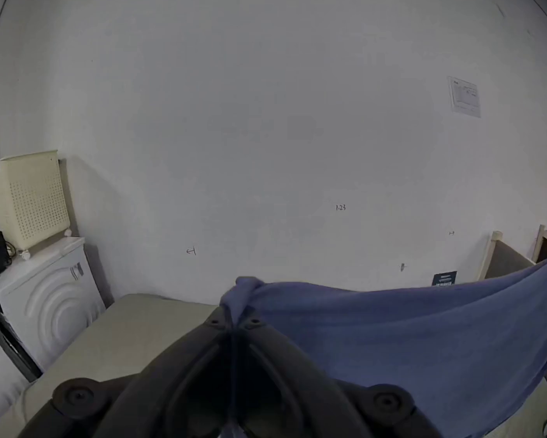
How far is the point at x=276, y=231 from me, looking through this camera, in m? Its depth is about 0.887 metres.
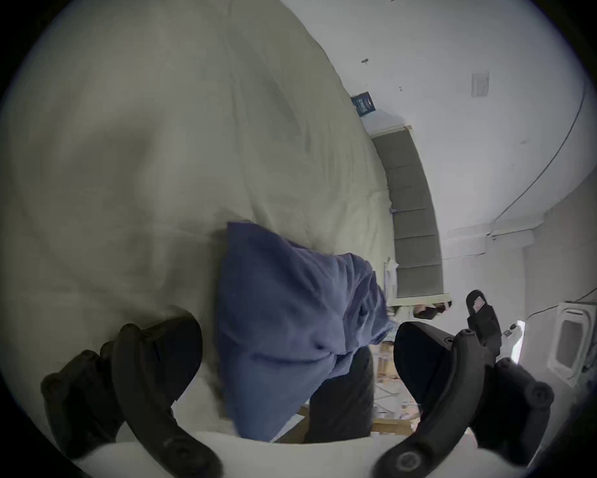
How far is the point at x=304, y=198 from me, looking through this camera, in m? Its depth is about 0.212 metres.
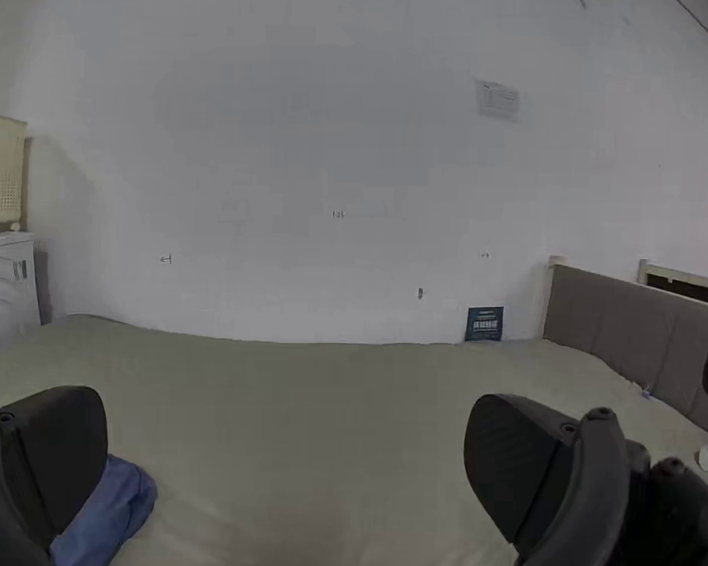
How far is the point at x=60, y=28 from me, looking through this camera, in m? Its depth is about 0.766 metres.
